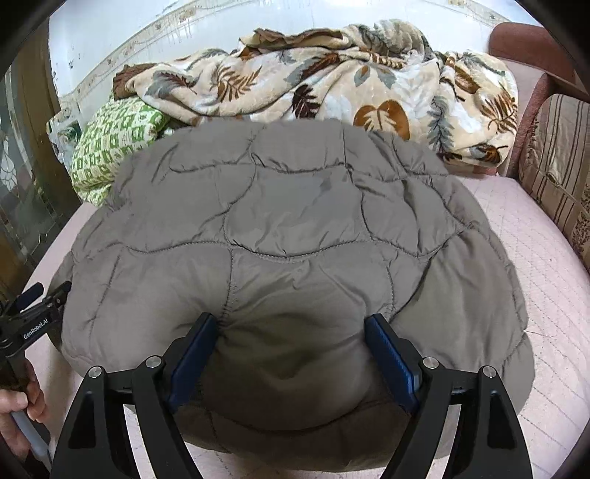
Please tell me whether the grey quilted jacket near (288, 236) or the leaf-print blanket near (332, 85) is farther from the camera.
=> the leaf-print blanket
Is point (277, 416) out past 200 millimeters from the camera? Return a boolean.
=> false
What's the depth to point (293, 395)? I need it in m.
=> 0.089 meters
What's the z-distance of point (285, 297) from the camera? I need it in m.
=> 0.112 meters
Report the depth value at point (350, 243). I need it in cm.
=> 13.5 centimeters
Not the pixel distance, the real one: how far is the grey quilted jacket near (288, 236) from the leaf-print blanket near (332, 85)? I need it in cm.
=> 38.7 centimeters
